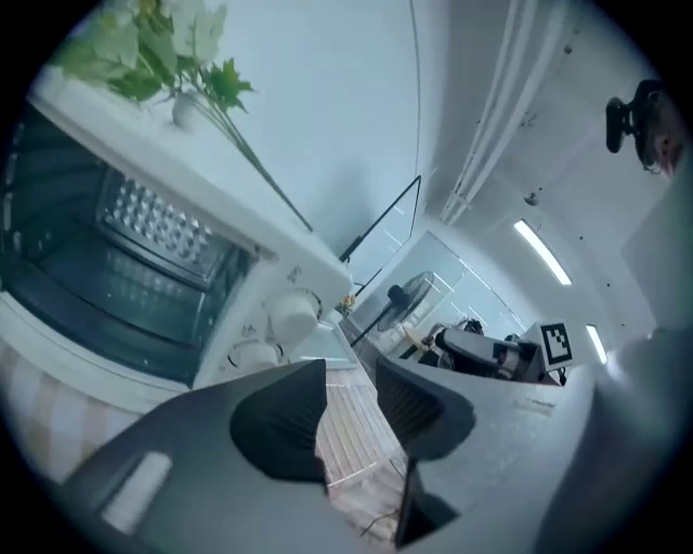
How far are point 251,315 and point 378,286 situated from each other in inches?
120.33

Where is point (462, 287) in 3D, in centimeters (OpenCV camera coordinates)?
(212.2, 14.2, 265.2)

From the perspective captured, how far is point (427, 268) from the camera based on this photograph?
2.854 metres

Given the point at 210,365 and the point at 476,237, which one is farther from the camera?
the point at 476,237

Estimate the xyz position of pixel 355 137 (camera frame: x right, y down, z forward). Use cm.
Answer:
(4.2, -77.6, 72.5)

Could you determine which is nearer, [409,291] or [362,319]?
[409,291]

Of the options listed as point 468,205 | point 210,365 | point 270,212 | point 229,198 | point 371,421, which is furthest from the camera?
point 468,205

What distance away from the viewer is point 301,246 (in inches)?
3.96

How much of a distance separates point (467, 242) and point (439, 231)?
0.590 metres

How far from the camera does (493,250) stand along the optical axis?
2.481 metres

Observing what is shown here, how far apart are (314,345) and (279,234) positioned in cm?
45.2

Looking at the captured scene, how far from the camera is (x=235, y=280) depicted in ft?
0.347

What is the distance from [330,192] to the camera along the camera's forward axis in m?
0.922

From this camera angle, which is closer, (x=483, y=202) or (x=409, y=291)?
(x=409, y=291)

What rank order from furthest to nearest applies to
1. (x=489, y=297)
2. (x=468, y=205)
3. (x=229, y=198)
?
1. (x=489, y=297)
2. (x=468, y=205)
3. (x=229, y=198)

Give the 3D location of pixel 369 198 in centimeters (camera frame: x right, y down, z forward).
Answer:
(18.3, -68.3, 128.0)

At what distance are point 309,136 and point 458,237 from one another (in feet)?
10.291

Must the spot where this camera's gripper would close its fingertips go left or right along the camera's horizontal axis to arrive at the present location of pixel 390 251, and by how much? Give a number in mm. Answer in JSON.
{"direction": "right", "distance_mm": 462}

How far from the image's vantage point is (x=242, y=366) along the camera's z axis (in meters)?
0.122

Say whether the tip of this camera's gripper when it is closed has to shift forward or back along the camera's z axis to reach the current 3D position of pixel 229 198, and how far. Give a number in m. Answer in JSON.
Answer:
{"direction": "back", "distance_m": 0.043}

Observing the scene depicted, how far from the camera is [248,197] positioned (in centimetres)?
8.2

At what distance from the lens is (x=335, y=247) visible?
4.753 feet

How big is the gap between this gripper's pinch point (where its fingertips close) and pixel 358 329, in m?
3.044

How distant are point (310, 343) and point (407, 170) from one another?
171.6 cm

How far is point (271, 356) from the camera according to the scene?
0.435ft

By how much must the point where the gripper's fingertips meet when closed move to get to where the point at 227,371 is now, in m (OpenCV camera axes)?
(-0.125, 0.037, 0.016)

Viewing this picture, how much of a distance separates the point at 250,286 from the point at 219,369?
0.331ft
